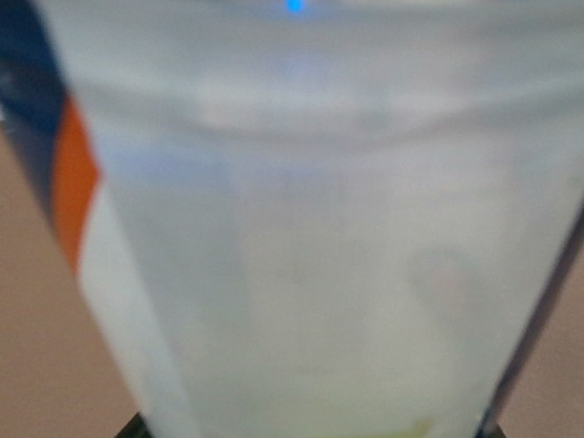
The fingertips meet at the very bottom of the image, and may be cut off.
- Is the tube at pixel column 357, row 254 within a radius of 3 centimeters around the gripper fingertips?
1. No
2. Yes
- 1. No
